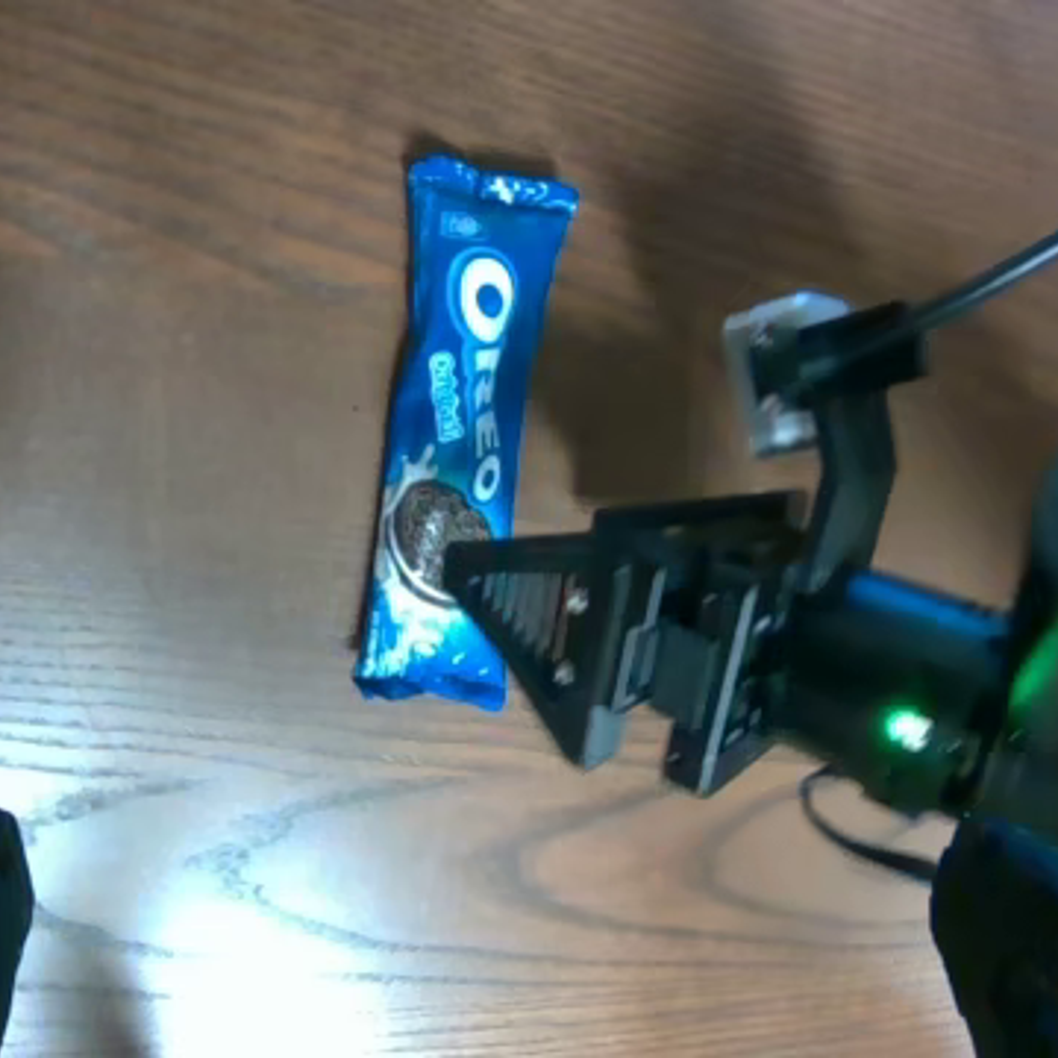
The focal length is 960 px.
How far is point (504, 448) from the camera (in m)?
0.354
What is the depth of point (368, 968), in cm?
38.3
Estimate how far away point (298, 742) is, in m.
0.365
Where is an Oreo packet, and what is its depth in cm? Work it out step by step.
Location: (489, 218)
Edge pixels: (439, 694), (495, 174)
Apparent size = sqrt((495 - 439)^2 + (694 - 174)^2) = 523 px
Physical size: about 19.3 cm
Distance from the camera = focal length * physical size / apparent size = 960 * 19.3 / 523 = 35.4 cm
